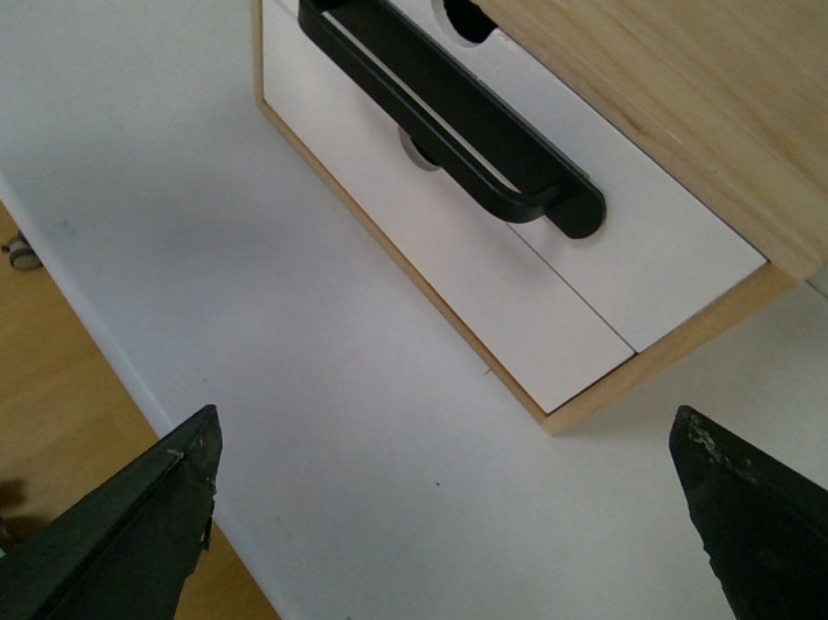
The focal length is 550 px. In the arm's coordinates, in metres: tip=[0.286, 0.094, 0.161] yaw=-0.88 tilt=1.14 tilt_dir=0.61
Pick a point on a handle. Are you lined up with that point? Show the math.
Handle: at (444, 101)
Where the gripper would land if lowered straight down: (321, 587)
Error right in the picture ≈ 0.026 m
Error up in the picture ≈ 0.181 m
Picture right, in the arm's axes = (cos(yaw), sin(yaw)) = (cos(-0.88), sin(-0.88)) = (0.637, -0.771)
Picture up, in the arm's axes = (-sin(yaw), cos(yaw)) = (0.771, 0.637)
Move = error right × picture right + error up × picture up = 0.026 × (0.637, -0.771) + 0.181 × (0.771, 0.637) = (0.156, 0.095) m
Goal = tip + move = (0.286, 0.094) + (0.156, 0.095) = (0.442, 0.189) m
Distance to move = √(0.156² + 0.095²) = 0.183 m
Lined up (within 0.02 m)? 0.183 ≥ 0.02, so no
